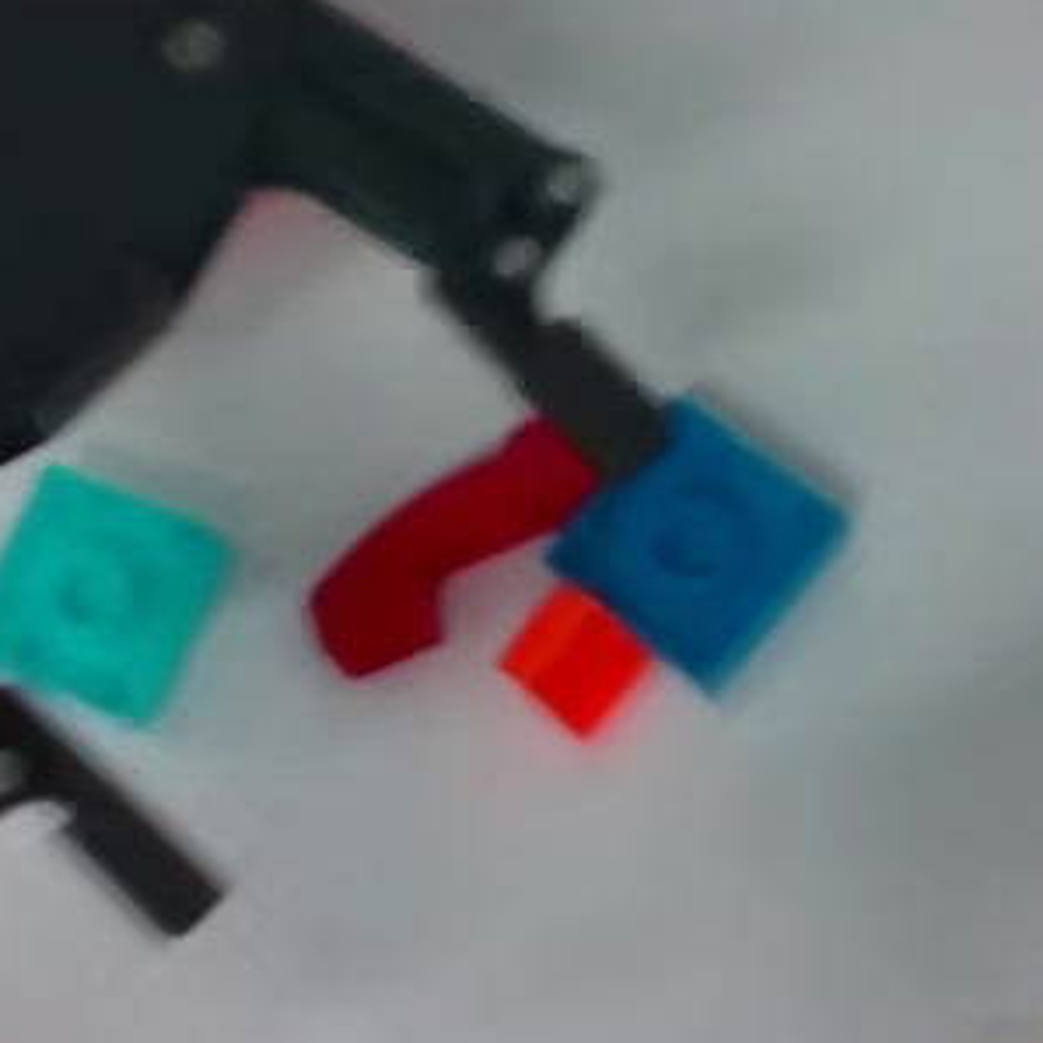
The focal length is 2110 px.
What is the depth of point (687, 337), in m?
0.324
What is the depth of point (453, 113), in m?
0.223
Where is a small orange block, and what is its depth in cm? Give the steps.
Position in the image: (575, 652)
Edges: (532, 620), (621, 698)
Apparent size = sqrt((621 - 532)^2 + (698 - 620)^2) = 118 px
Physical size: about 1.7 cm
Distance from the camera = focal length * physical size / apparent size = 2110 * 1.7 / 118 = 30.4 cm
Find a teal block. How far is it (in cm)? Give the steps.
Position in the image: (99, 589)
Edges: (4, 553), (194, 642)
Apparent size = sqrt((194 - 4)^2 + (642 - 553)^2) = 210 px
Physical size: about 3.2 cm
Distance from the camera = focal length * physical size / apparent size = 2110 * 3.2 / 210 = 32.2 cm
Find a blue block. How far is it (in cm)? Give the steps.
Position in the image: (701, 547)
Edges: (633, 624), (769, 455)
Apparent size = sqrt((769 - 633)^2 + (624 - 455)^2) = 217 px
Physical size: about 3.1 cm
Distance from the camera = focal length * physical size / apparent size = 2110 * 3.1 / 217 = 30.1 cm
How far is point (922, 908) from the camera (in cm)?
28.8
